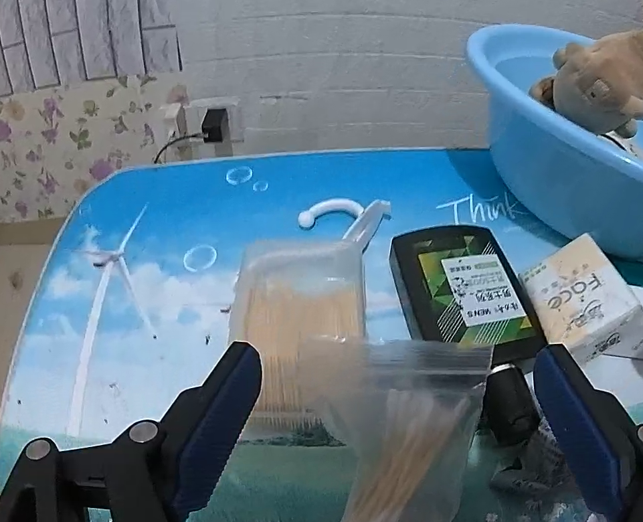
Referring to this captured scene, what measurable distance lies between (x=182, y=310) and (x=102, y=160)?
2.577ft

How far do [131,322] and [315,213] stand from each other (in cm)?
12.9

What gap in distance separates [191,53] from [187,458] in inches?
29.27

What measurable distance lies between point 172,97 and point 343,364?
29.05 inches

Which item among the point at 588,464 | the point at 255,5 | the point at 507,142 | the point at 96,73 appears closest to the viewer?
the point at 588,464

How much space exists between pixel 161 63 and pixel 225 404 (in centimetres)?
75.1

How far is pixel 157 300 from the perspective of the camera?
22.0cm

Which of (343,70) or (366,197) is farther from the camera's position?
(343,70)

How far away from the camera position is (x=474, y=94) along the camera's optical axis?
71.6 centimetres

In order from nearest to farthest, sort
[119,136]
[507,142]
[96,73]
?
[507,142] → [96,73] → [119,136]

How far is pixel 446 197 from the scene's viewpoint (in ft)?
0.886

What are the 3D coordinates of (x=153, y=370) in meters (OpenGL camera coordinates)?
(-0.086, -0.055, -0.191)

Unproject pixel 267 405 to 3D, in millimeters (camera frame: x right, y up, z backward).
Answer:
(-24, -60, -164)

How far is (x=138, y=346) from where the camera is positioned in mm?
200

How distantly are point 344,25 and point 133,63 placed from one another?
0.403 metres

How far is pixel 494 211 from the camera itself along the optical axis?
260 millimetres

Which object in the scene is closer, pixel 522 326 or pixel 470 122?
pixel 522 326

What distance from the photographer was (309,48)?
0.654 metres

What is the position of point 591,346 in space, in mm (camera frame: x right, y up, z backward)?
(118, -40, -152)

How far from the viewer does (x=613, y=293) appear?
150 mm

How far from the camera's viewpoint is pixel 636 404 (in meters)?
0.158

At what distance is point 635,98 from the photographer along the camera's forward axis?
0.135 meters

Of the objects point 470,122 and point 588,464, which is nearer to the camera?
point 588,464
